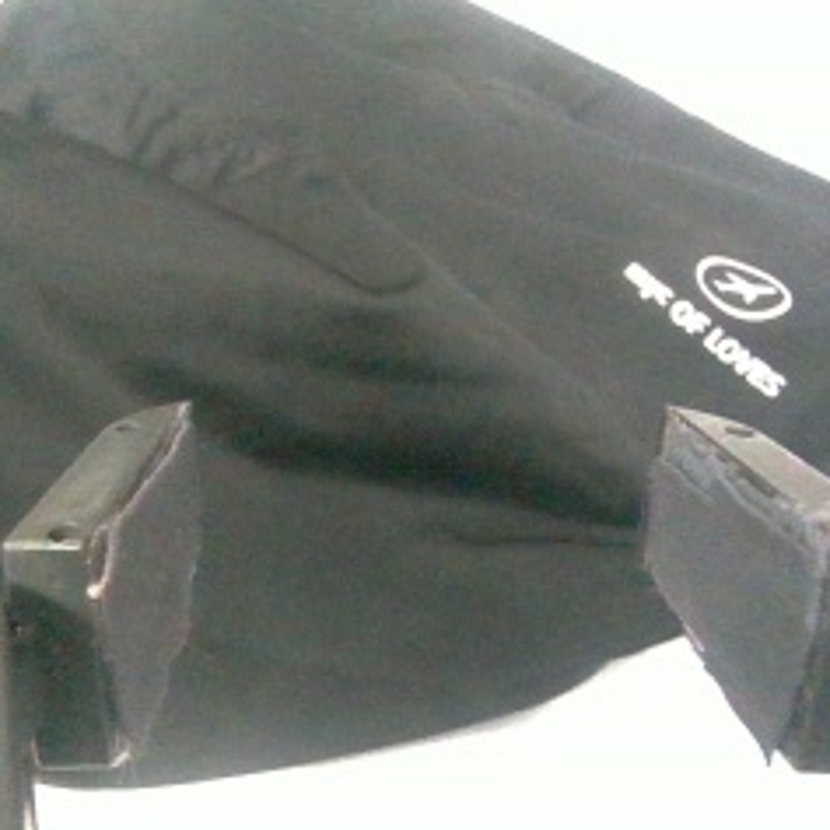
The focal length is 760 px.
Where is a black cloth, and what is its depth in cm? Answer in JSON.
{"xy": [302, 215], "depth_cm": 22.0}
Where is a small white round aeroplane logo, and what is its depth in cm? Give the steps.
Location: (747, 292)
Edge pixels: (699, 270), (784, 312)
Size in the image = sqrt((784 - 699)^2 + (312 - 270)^2) = 95 px
True size ≈ 2.4 cm
Distance from the camera = focal length * true size / size in the image = 760 * 2.4 / 95 = 19.2 cm
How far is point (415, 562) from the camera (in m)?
0.177
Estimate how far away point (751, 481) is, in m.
0.079
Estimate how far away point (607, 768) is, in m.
0.152
